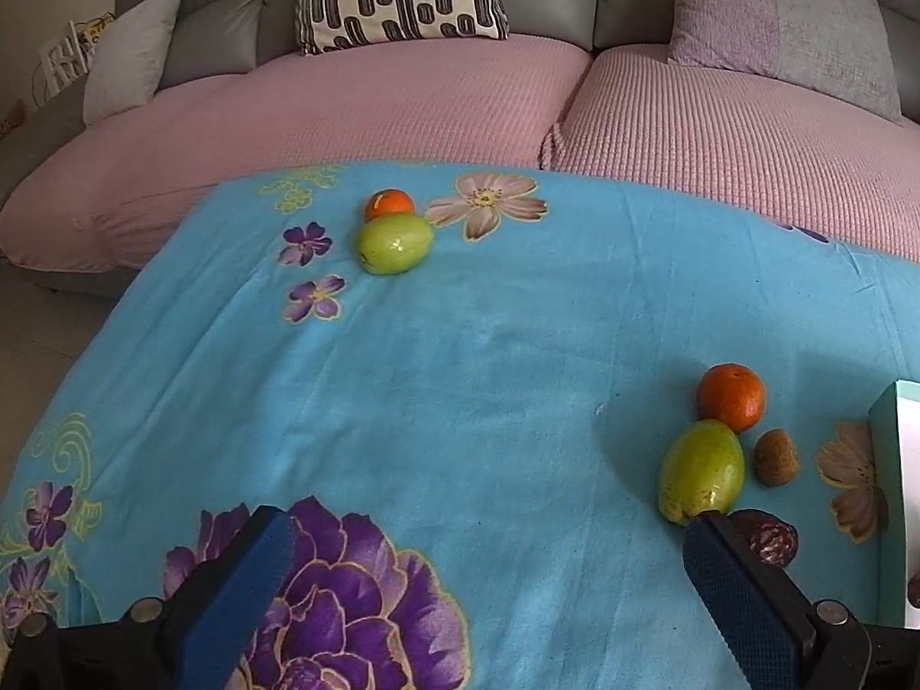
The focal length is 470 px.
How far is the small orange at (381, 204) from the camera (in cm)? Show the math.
Real span ≈ 3.3 cm
Endpoints: (364, 208), (412, 199)
Apparent span = √((412 - 364)² + (208 - 199)²) = 49 px
Depth = focal length × real span / apparent span = 470 × 3.3 / 49 = 31.7 cm
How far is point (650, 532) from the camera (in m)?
0.188
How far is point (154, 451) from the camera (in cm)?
22.0
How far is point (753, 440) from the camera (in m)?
0.208
